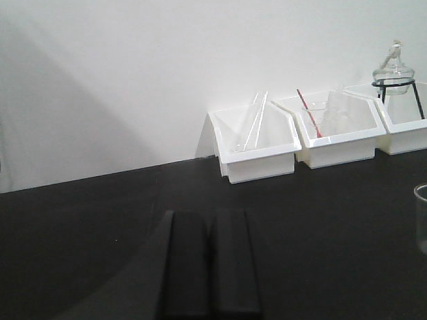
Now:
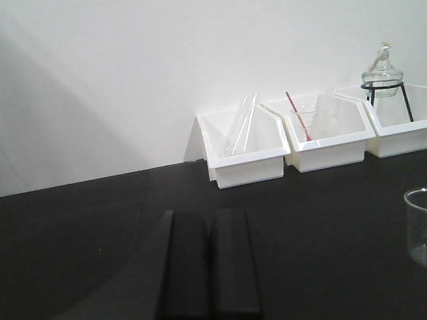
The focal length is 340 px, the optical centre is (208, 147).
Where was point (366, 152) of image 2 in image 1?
[377, 149]
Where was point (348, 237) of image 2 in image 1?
[358, 231]
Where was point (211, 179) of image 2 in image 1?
[222, 174]
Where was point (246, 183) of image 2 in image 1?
[257, 178]
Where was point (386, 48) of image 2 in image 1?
[397, 46]
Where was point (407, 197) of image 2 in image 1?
[417, 191]
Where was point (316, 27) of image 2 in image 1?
[327, 25]
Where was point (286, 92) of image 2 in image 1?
[297, 90]
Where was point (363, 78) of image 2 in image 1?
[375, 76]
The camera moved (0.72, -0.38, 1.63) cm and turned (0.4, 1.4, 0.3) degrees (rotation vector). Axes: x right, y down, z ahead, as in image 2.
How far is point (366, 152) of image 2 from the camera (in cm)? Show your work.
Match in image 1: (377, 149)
Lens distortion: small
Without the rotation = (377, 149) rotated by (-0.4, -1.4, -0.3) degrees = (367, 150)
Disparity in y = 150 - 152 = -2 px, too small to triangulate
Depth ≈ 70.4 cm
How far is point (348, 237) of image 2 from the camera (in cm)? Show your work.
Match in image 1: (358, 231)
Lens distortion: small
Without the rotation = (358, 231) rotated by (-0.4, -1.4, -0.3) degrees = (349, 232)
Disparity in y = 232 - 237 = -5 px, too small to triangulate
Depth ≈ 44.0 cm
